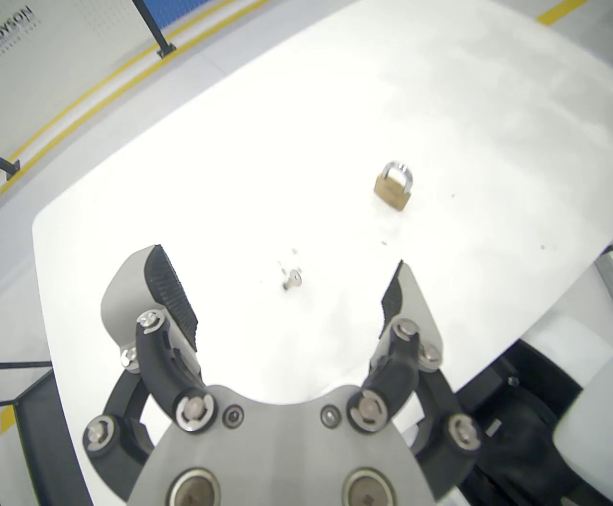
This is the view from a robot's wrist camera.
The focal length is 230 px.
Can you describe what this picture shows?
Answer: A two-fingered robotic gripper is held above a white table that has a brass padlock and what look like small keys on it.
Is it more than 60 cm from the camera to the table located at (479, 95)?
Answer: no
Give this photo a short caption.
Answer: Gripper over a padlock and keys
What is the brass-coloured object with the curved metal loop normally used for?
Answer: Locking things shut
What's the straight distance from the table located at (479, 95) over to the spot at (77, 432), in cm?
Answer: 74.0
